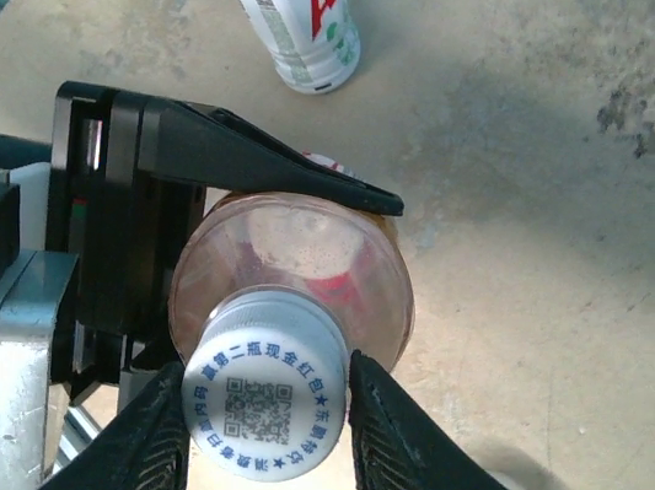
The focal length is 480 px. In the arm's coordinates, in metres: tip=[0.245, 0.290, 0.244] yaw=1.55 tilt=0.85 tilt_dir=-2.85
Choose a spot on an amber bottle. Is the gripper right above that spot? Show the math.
Amber bottle: at (288, 273)
Going straight down, the gripper lands at: (270, 384)
Gap right in the picture ≈ -0.002 m
Gap up in the picture ≈ 0.026 m
Picture right, in the arm's axes = (cos(yaw), sin(yaw)) = (cos(1.55), sin(1.55)) = (0.021, 1.000)
Picture up, in the arm's axes = (-sin(yaw), cos(yaw)) = (-1.000, 0.021)
Move = gap right × picture right + gap up × picture up = -0.002 × (0.021, 1.000) + 0.026 × (-1.000, 0.021) = (-0.026, -0.001) m
New position = tip + move = (0.245, 0.290) + (-0.026, -0.001) = (0.219, 0.289) m
Distance to move = √((-0.026)² + (-0.001)²) = 0.026 m
Lined up (within 0.02 m)? 0.026 ≥ 0.02, so no
